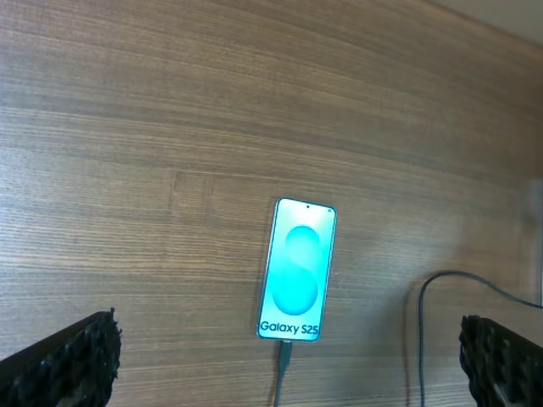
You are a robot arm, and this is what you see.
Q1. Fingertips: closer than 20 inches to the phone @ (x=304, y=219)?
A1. Yes

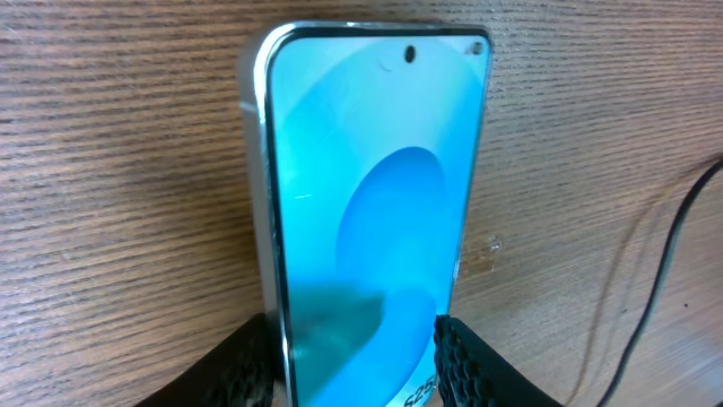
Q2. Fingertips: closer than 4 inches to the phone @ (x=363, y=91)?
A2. Yes

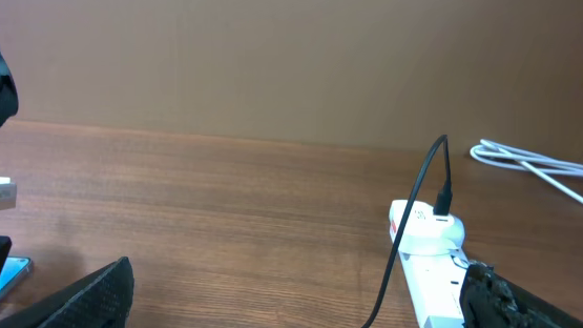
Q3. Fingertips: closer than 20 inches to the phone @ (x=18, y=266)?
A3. Yes

